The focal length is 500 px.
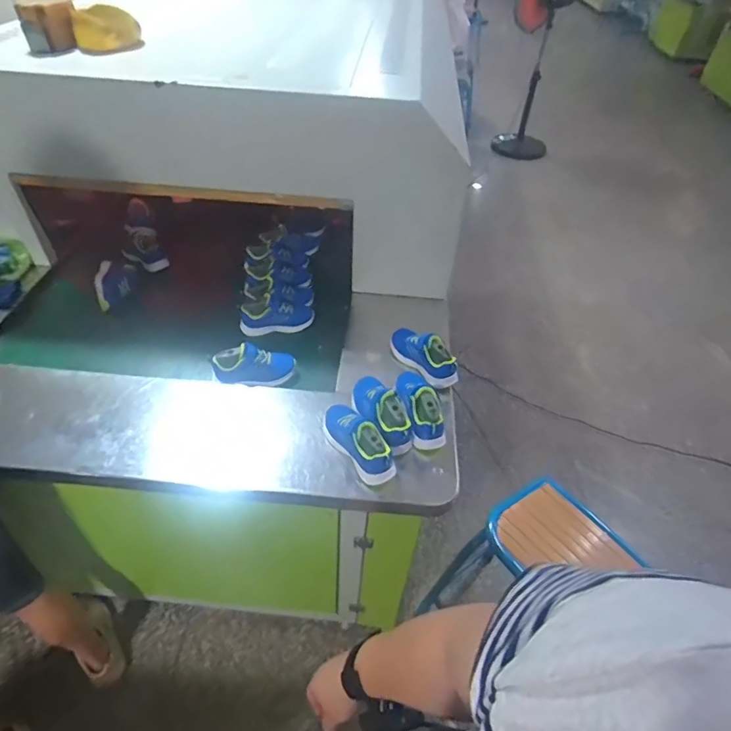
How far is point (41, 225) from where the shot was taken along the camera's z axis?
4.017 feet

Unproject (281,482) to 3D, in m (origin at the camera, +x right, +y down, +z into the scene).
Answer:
(-0.146, 0.203, 0.861)

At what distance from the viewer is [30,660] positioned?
1.265 m

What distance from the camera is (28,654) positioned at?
50.16 inches

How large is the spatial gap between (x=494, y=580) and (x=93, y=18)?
1.701m

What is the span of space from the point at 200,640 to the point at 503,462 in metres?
1.116

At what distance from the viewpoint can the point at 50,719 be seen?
3.852ft

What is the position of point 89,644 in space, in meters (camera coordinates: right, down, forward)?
(-0.649, 0.657, 1.173)

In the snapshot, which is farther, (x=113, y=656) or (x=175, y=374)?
(x=113, y=656)

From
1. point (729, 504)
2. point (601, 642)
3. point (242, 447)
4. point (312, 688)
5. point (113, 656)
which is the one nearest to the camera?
point (601, 642)

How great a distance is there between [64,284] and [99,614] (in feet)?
2.780

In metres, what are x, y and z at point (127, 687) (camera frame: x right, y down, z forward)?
(-0.585, 0.793, 1.228)

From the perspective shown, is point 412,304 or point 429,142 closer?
point 429,142

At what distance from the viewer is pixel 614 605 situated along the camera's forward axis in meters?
0.236

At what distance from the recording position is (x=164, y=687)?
1232 millimetres

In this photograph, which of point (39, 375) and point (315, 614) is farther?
point (315, 614)

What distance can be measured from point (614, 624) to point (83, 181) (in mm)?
1322

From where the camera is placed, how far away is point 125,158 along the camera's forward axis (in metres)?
1.123

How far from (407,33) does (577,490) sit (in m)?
1.484

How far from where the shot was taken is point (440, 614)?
0.469m

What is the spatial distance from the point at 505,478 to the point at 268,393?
108.1 centimetres

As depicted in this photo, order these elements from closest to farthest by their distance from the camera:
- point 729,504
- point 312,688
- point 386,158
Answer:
point 312,688 < point 386,158 < point 729,504

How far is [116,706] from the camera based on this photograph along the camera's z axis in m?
1.201
